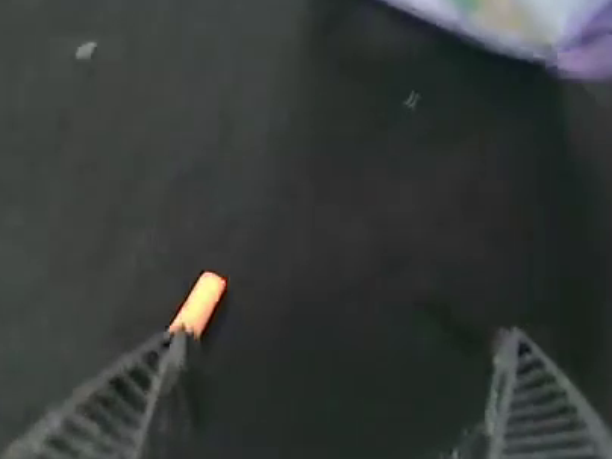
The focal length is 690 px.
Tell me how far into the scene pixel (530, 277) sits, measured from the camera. 0.269 metres
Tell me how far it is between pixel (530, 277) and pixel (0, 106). 0.217 metres
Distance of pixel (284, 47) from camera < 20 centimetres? No
